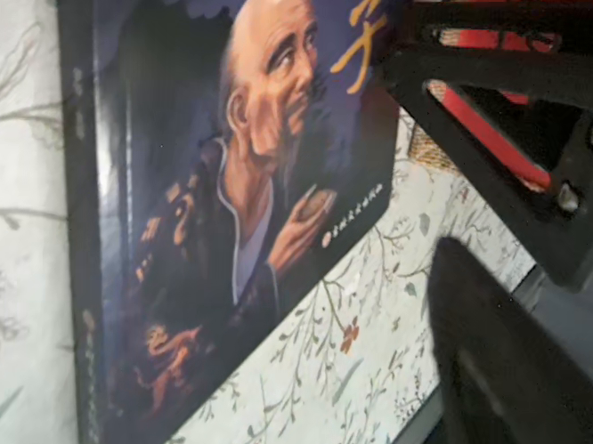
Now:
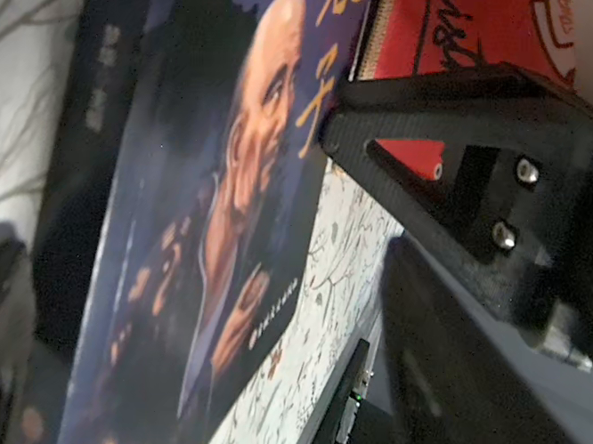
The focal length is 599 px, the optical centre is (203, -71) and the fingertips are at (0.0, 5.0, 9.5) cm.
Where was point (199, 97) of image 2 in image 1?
[172, 93]
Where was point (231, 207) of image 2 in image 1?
[252, 155]
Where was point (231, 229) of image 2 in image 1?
[257, 170]
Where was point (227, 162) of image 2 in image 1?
[231, 126]
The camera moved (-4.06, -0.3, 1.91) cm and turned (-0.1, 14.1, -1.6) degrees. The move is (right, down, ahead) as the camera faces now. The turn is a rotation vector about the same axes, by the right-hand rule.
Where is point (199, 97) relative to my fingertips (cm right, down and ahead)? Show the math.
Match in image 1: (172, 93)
Lens distortion: small
Corrected for the turn = (172, 93) rotated by (0.1, -14.1, 1.6) degrees = (14, 96)
Disparity in x = 14 - 199 = -185 px
Pixels from centre = 14 - 203 = -189 px
Depth = (focal length * move right - pixels from centre * move ahead) / disparity = (599 * (-4.06) - (-189) * 1.91) / (-185) = (-2431.94 - (-360.99)) / (-185) = -2070.95 / (-185) = 11.2 cm
Right of the camera ~ -0.1 cm
Down from the camera ~ 2.9 cm
Offset = (right, down, depth) - fingertips = (-0.1, 2.9, 11.2) - (0.0, 5.0, 9.5) = (-0.1, -2.1, 1.7) cm
Between the fingers? no
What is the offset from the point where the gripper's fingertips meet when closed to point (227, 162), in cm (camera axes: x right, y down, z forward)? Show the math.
Match in image 1: (231, 126)
Lens distortion: small
Corrected for the turn = (231, 126) rotated by (0.1, -14.1, 1.6) degrees = (76, 127)
Disparity in x = 76 - 227 = -151 px
Pixels from centre = 76 - 203 = -127 px
Depth = (focal length * move right - pixels from centre * move ahead) / disparity = (599 * (-4.06) - (-127) * 1.91) / (-151) = (-2431.94 - (-242.57)) / (-151) = -2189.37 / (-151) = 14.5 cm
Right of the camera ~ 0.6 cm
Down from the camera ~ 5.3 cm
Offset = (right, down, depth) - fingertips = (0.6, 5.3, 14.5) - (0.0, 5.0, 9.5) = (0.6, 0.3, 5.0) cm
Between the fingers? no
